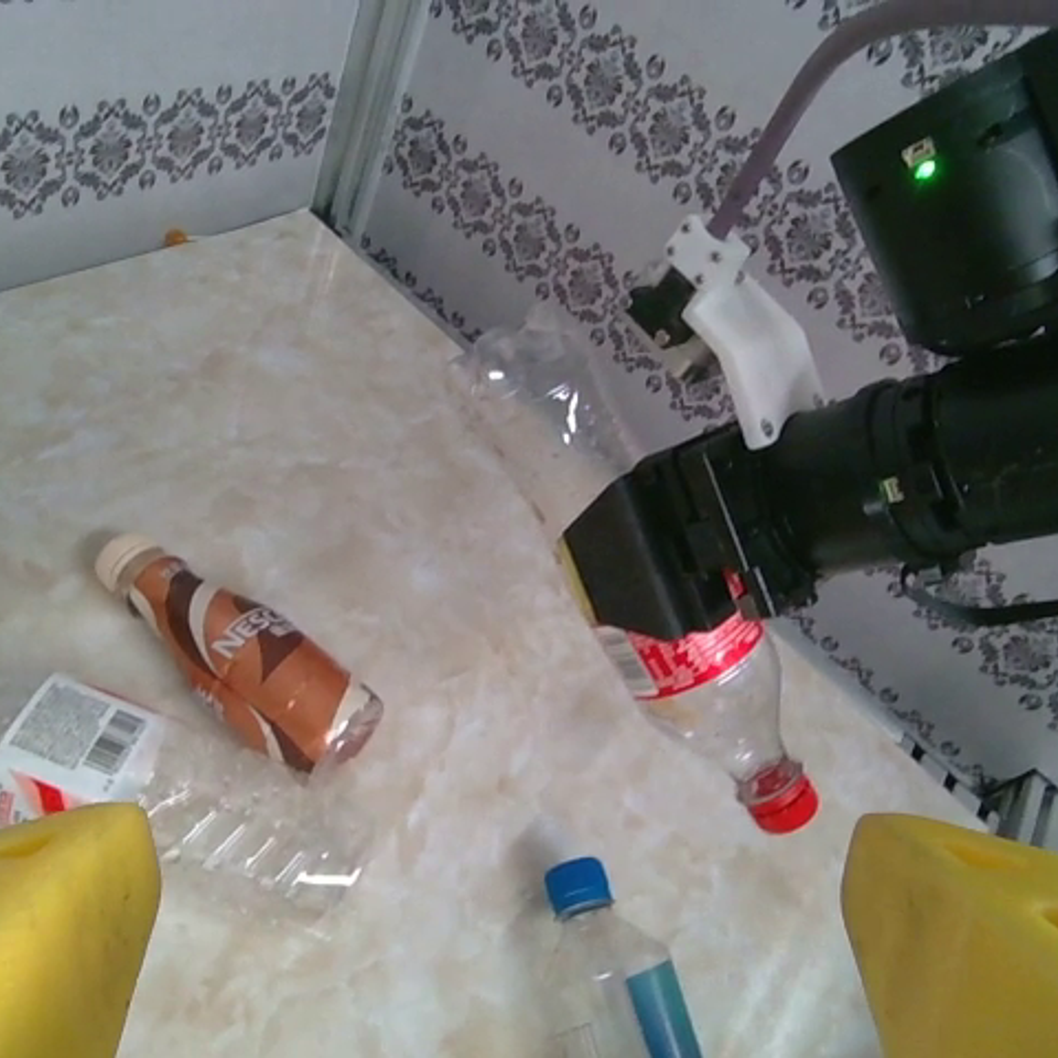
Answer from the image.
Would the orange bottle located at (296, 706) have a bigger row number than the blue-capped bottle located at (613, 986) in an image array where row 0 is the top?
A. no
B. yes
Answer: A
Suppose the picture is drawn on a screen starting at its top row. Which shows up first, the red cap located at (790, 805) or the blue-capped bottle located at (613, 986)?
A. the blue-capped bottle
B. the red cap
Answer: B
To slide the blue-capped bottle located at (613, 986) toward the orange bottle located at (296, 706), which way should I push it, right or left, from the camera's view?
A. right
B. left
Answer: B
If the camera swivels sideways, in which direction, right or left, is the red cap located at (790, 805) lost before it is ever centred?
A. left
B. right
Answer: A
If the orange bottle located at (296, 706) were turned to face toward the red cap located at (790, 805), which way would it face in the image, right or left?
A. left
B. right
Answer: B
